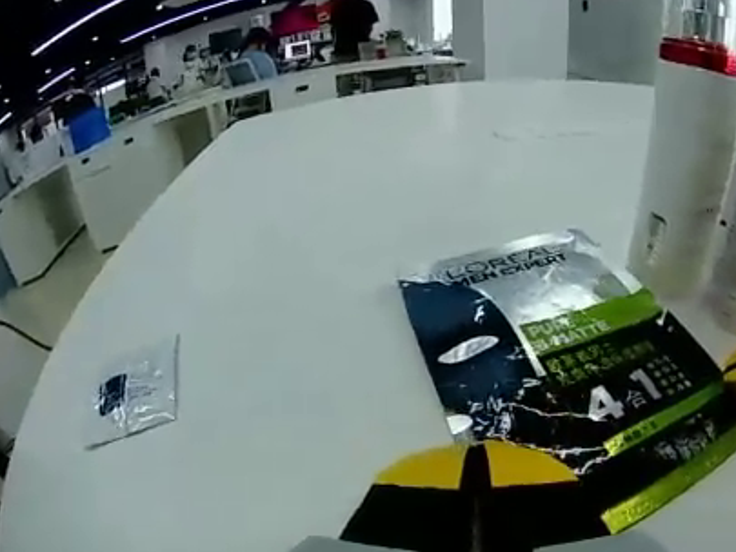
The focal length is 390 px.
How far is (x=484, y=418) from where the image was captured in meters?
0.124

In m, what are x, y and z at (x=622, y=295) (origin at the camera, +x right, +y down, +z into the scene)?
(0.121, 0.010, 0.155)

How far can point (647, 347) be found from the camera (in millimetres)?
126

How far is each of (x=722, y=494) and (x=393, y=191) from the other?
291 mm

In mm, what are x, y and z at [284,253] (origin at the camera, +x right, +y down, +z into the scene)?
(-56, -15, 251)

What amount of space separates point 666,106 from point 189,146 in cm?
293.8

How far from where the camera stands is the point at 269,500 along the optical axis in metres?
0.113

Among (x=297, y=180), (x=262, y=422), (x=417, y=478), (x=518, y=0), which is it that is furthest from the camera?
(x=518, y=0)

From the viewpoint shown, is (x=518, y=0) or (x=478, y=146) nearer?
(x=478, y=146)

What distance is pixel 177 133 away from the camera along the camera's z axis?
229.8 centimetres

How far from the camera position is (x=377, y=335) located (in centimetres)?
17.2

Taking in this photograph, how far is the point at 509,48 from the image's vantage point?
82.83 inches

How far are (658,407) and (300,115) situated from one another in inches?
30.81

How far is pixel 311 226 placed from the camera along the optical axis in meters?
0.277

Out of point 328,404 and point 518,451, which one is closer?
point 518,451

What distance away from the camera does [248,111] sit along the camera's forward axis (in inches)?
132.65

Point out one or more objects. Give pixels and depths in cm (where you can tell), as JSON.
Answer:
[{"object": "white table", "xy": [324, 227], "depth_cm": 27.1}, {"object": "small clear sachet", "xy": [135, 393]}]

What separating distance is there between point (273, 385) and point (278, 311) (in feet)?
0.167
